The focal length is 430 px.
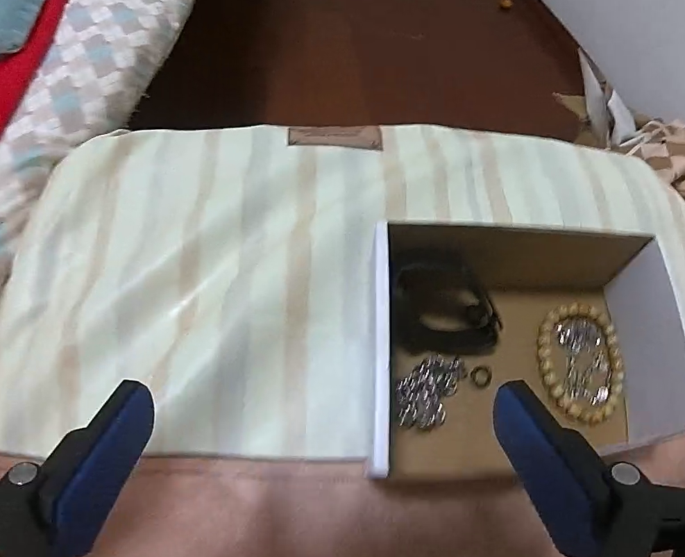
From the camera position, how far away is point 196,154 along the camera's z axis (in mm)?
320

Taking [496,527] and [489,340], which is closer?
[496,527]

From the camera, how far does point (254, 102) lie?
39.41 inches

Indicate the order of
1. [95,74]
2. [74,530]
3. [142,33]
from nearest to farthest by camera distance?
1. [74,530]
2. [95,74]
3. [142,33]

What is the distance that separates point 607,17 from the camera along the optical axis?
90.2cm

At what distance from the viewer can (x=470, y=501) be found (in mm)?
211

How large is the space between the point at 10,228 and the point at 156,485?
24.3 cm

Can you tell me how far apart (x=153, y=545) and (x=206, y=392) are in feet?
0.326

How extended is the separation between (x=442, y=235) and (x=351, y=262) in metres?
0.074

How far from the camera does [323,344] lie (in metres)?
0.251

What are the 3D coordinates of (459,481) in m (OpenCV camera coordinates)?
(0.068, 0.116, 0.217)

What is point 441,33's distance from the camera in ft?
3.897

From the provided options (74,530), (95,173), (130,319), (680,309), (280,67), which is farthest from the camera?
(280,67)

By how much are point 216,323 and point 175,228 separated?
3.34 inches

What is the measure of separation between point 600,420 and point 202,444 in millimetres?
243

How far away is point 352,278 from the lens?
0.269 meters

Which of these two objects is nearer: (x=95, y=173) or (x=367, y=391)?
(x=367, y=391)

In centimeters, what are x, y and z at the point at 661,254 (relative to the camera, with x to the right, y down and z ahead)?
(19.3, -1.2, 20.4)

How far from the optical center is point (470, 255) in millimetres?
232

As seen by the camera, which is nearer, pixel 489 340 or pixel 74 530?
pixel 74 530

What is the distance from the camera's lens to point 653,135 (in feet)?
2.085

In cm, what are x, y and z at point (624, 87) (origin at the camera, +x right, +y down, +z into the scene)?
(81.2, -52.7, 92.2)

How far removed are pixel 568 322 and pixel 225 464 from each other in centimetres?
23.4
